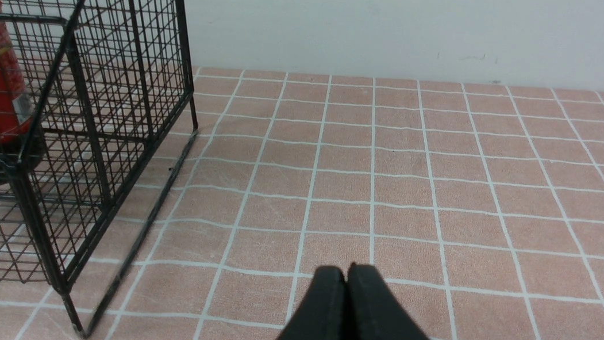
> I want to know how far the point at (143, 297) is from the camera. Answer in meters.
0.317 m
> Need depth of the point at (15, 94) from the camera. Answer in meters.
0.320 m
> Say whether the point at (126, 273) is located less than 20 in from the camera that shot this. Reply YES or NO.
YES
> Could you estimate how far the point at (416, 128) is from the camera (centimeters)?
48.9 cm
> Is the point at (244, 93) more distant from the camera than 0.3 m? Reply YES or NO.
YES
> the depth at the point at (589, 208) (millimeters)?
395 mm
